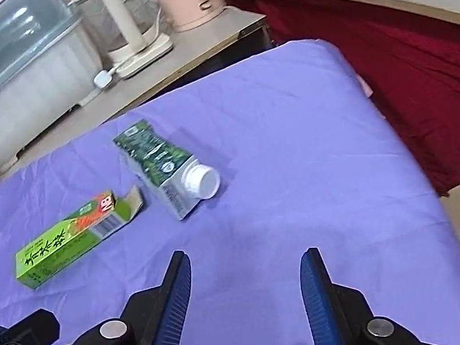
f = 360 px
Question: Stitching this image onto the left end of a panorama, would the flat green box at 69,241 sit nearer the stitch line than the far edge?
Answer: No

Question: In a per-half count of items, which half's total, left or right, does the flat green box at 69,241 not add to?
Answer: Right

